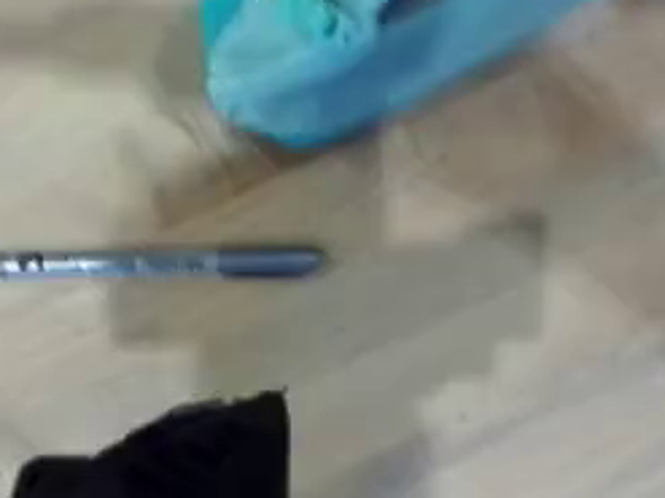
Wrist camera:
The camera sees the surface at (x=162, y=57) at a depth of 42 cm.
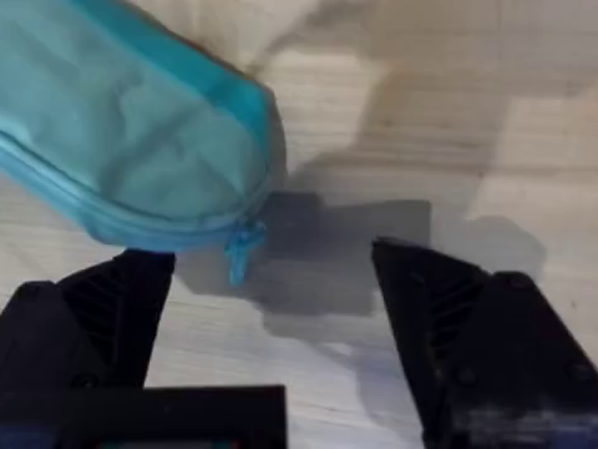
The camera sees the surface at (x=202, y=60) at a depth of 19 cm.
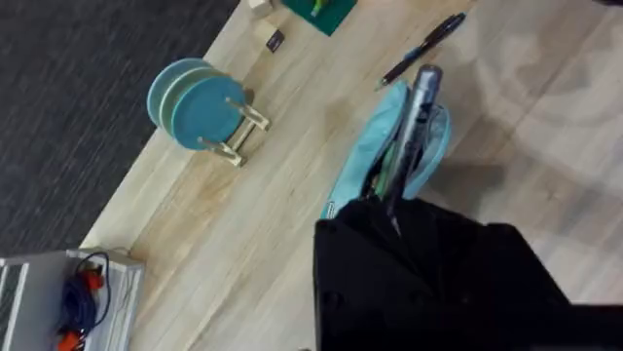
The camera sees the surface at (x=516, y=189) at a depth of 43 cm.
